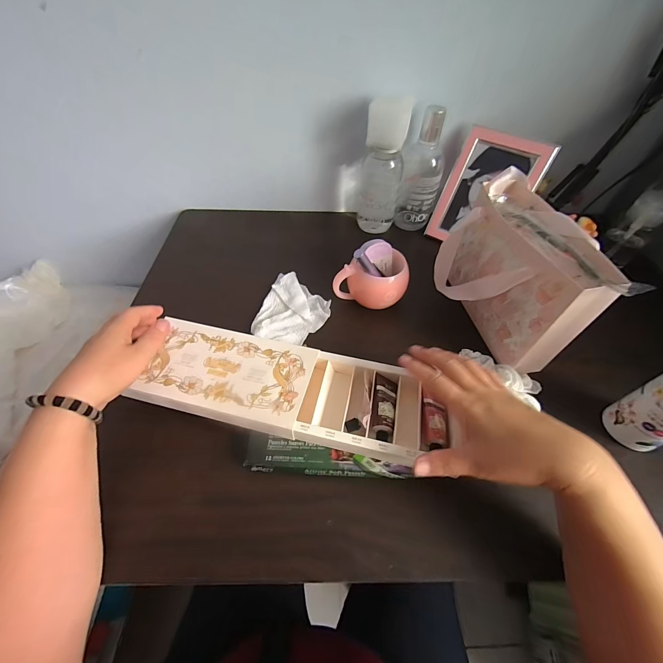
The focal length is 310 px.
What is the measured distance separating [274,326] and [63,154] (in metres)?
1.644

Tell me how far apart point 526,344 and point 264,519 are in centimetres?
34.4

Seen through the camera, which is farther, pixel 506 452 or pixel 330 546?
pixel 330 546

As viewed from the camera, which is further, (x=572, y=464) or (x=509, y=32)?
(x=509, y=32)

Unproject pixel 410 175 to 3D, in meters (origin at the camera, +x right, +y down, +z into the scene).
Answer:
(0.140, -0.277, 0.547)

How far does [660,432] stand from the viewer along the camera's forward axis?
314mm

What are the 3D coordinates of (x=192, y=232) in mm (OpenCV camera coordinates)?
(-257, -182, 569)

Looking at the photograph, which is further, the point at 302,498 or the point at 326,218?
the point at 326,218

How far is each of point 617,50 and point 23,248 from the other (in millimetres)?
2091

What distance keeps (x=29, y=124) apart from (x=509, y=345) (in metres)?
2.013

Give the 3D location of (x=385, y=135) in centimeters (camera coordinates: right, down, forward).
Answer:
(8.3, -29.8, 47.0)

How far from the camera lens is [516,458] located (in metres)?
0.236

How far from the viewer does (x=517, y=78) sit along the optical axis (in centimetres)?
51.5

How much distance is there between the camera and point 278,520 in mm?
301

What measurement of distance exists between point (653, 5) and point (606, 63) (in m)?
0.063

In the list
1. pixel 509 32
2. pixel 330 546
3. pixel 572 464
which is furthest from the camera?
pixel 509 32

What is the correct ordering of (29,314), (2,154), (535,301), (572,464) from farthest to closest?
(2,154), (29,314), (535,301), (572,464)

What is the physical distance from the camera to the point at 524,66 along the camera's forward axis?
504 millimetres

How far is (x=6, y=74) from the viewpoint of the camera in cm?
111.5

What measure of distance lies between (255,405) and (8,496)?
0.629 feet

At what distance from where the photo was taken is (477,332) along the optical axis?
449 mm

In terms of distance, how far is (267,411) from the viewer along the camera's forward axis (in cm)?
32.3

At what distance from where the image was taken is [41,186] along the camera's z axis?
4.708 feet
